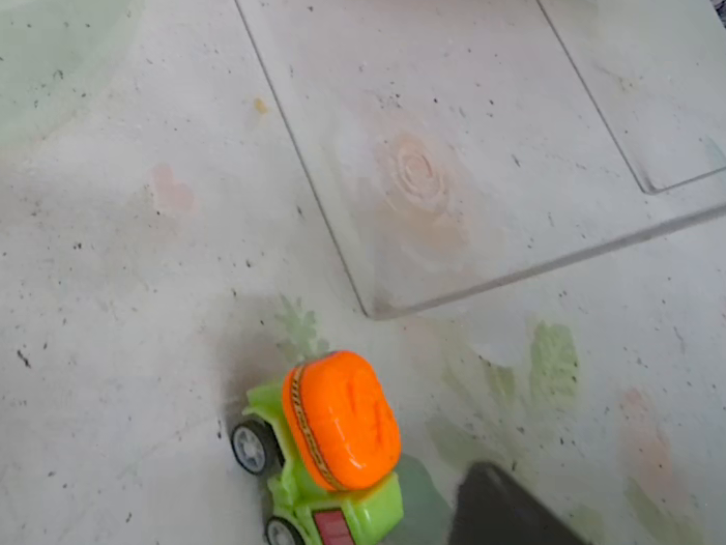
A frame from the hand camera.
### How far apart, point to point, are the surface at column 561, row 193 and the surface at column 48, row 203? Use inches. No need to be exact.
around 12 inches

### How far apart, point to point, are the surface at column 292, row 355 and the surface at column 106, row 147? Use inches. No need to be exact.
around 3 inches

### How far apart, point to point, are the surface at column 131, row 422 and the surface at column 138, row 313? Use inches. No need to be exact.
around 1 inch

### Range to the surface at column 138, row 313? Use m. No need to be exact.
around 0.19 metres

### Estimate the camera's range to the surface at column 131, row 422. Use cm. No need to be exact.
around 18 centimetres

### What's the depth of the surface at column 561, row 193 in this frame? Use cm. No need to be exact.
around 42 centimetres

